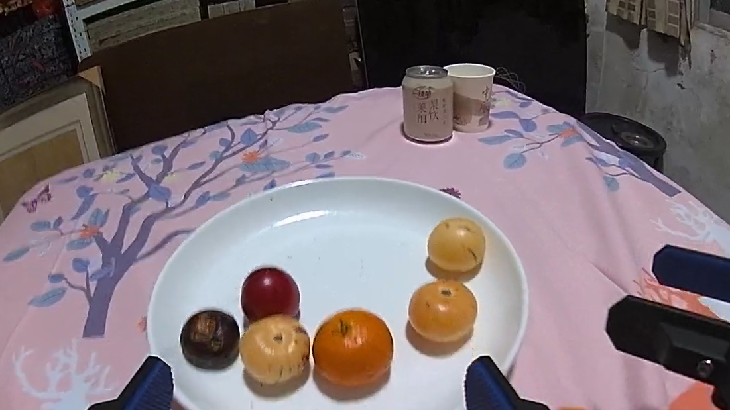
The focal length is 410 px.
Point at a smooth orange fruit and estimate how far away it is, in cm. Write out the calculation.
Pixel: (351, 342)
Endpoints: (312, 347), (393, 347)
Apparent size = 393 - 312 = 81 px
Real size ≈ 4.5 cm
Depth = focal length · real size / apparent size = 410 · 4.5 / 81 = 22.8 cm
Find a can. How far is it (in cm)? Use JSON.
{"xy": [428, 85], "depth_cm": 45.0}
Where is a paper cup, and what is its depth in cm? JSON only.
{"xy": [473, 79], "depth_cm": 45.7}
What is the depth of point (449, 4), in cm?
112.8
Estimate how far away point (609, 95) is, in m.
1.318
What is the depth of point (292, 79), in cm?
126.1
